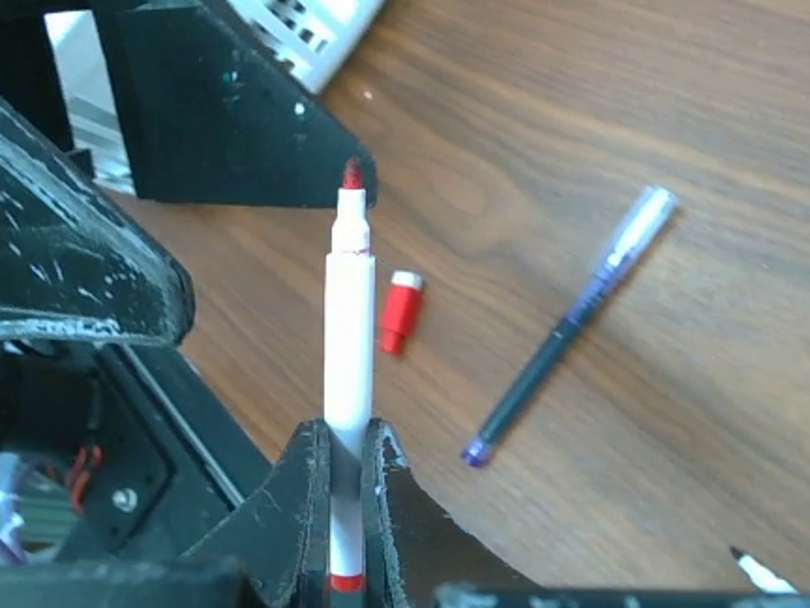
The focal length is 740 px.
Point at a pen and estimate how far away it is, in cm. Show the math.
Location: (653, 209)
Edges: (465, 461), (667, 190)
Span in pixels = sqrt((667 - 465)^2 + (461 - 190)^2) = 338 px
True span: about 14.1 cm
Depth = focal length * true span / span in pixels = 740 * 14.1 / 338 = 30.9 cm
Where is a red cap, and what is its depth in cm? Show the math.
Location: (404, 301)
Edges: (388, 353), (412, 272)
Span in pixels = sqrt((412 - 388)^2 + (353 - 272)^2) = 84 px
True span: about 4.1 cm
Depth = focal length * true span / span in pixels = 740 * 4.1 / 84 = 36.1 cm
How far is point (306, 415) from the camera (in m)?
0.393
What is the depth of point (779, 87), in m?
0.291
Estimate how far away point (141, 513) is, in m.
0.439
